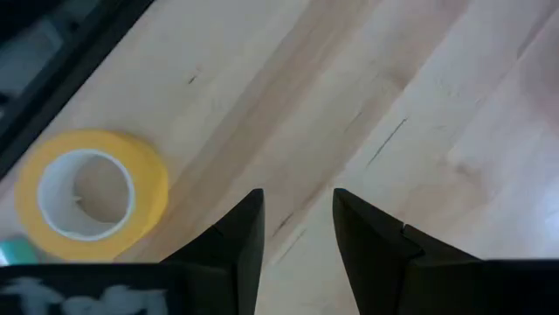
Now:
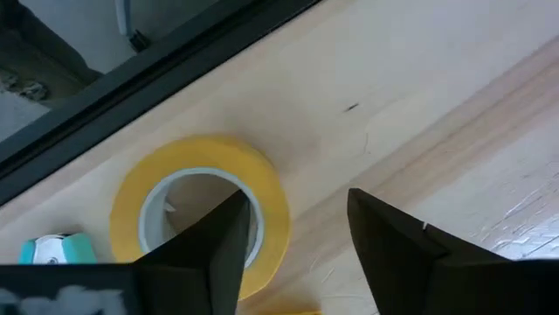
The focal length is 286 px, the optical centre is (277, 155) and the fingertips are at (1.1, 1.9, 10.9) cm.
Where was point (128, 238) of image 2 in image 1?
[41, 225]
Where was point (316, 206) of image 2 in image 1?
[189, 166]
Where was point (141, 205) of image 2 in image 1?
[36, 191]
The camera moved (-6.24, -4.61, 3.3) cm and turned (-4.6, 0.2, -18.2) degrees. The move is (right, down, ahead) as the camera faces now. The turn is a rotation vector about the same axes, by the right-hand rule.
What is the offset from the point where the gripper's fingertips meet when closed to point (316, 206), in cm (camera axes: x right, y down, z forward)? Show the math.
Same point in image 1: (189, 166)
Lens distortion: small
With the camera's turn undone = (189, 166) rotated by (4.6, -0.2, 18.2) degrees = (192, 115)
Parallax in x = 192 - 316 = -124 px
Pixels from centre = 192 - 277 = -85 px
Depth = (focal length · move right - pixels from centre · move ahead) / parallax = (286 · (-6.24) - (-85) · 3.3) / (-124) = (-1784.64 - (-280.5)) / (-124) = -1504.14 / (-124) = 12.1 cm
Right of the camera = (x - centre x) · depth / focal length = (316 - 277) · 12.1 / 286 = 1.6 cm
Down from the camera = (y - centre y) · depth / focal length = (206 - 155) · 12.1 / 286 = 2.2 cm
Offset = (right, down, depth) - fingertips = (1.6, 2.2, 12.1) - (1.1, 1.9, 10.9) = (0.5, 0.3, 1.2) cm
If I closed now, would that point be between the fingertips? maybe
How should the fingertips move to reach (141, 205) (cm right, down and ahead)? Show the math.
Same point in image 1: (36, 191)
Lens distortion: small
With the camera's turn undone = (36, 191) rotated by (4.6, -0.2, 18.2) degrees = (38, 91)
Parallax in y = 91 - 205 = -114 px
Pixels from centre = 91 - 155 = -64 px
Depth = (focal length · move down - pixels from centre · move ahead) / parallax = (286 · (-4.61) - (-64) · 3.3) / (-114) = (-1318.46 - (-211.2)) / (-114) = -1107.26 / (-114) = 9.7 cm
Right of the camera = (x - centre x) · depth / focal length = (141 - 277) · 9.7 / 286 = -4.6 cm
Down from the camera = (y - centre y) · depth / focal length = (205 - 155) · 9.7 / 286 = 1.7 cm
Offset = (right, down, depth) - fingertips = (-4.6, 1.7, 9.7) - (1.1, 1.9, 10.9) = (-5.7, -0.2, -1.2) cm
If I closed now, would that point be between the fingertips? no
